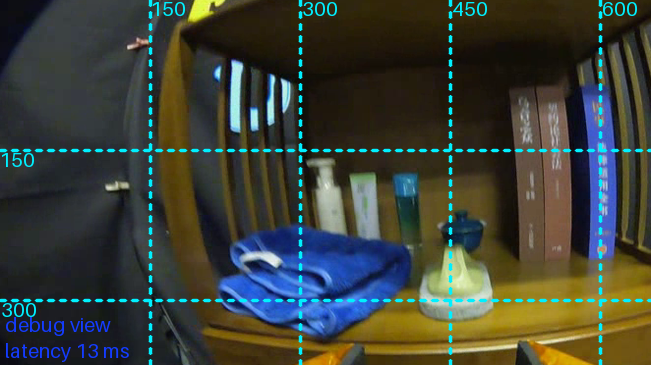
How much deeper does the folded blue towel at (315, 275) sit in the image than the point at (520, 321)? 94 mm
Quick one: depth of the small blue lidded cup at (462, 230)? 419 mm
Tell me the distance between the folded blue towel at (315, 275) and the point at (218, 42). 343 mm
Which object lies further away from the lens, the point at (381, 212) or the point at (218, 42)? The point at (381, 212)
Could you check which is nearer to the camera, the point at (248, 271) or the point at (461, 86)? The point at (248, 271)
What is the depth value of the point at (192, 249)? 319 mm
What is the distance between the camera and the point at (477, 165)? 517 mm
